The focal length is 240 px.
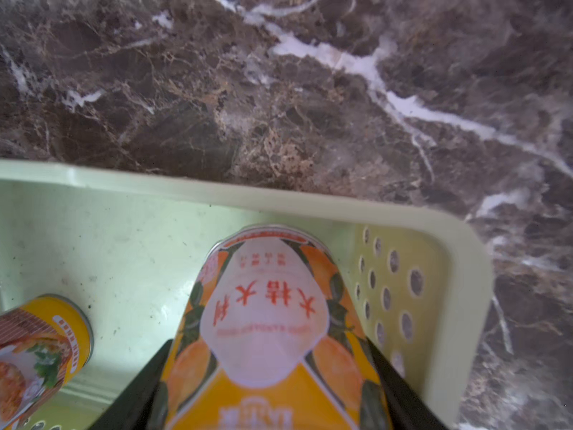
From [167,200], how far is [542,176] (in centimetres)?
21.0

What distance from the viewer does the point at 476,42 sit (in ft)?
0.424

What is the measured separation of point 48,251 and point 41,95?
10.3 cm

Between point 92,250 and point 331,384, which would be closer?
point 331,384

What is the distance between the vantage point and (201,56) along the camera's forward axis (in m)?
0.135

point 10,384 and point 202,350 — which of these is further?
point 10,384

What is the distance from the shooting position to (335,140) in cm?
14.0

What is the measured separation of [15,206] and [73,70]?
0.106 metres

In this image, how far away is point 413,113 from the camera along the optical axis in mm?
136

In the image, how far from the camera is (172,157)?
146 mm

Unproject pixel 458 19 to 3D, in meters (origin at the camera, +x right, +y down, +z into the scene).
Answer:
(0.083, -0.089, 0.127)

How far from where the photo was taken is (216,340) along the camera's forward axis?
62 mm

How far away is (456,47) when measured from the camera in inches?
5.11

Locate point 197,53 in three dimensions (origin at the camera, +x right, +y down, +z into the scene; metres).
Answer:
(-0.052, -0.087, 0.134)

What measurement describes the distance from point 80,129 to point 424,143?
21.2cm

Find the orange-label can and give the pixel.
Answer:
(265, 327)

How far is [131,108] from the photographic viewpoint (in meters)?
0.142
